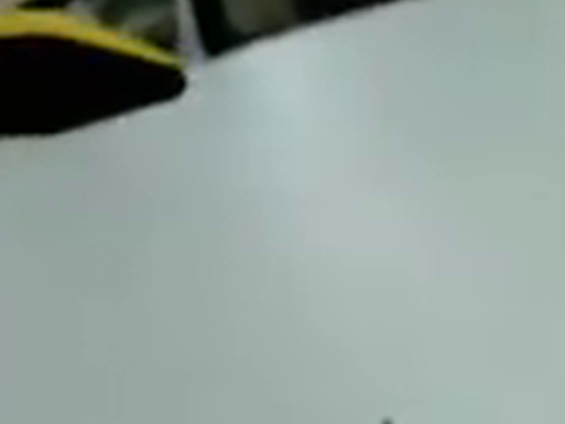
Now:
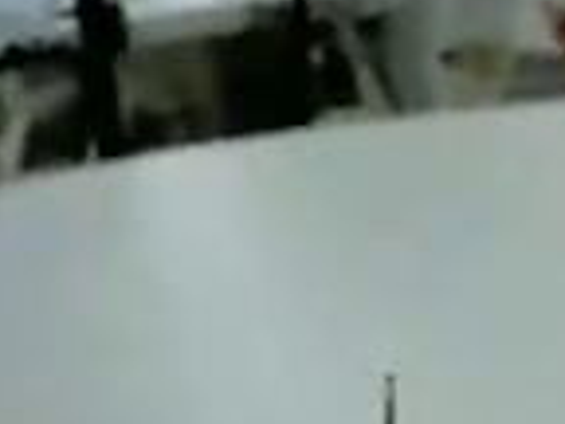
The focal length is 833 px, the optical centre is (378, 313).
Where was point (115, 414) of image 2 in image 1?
[319, 259]
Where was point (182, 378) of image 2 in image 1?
[378, 218]
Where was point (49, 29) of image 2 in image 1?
out of view
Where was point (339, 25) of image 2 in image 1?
out of view
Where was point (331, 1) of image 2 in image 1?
out of view
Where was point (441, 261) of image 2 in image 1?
out of view
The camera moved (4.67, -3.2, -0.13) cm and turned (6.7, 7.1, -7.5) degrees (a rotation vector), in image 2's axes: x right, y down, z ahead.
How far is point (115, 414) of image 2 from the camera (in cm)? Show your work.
Match in image 1: (319, 259)
Lens distortion: too large to triangulate
Depth ≈ 35.0 cm
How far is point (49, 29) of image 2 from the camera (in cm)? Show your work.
Match in image 1: out of view, so can't triangulate
Depth ≈ 67.1 cm
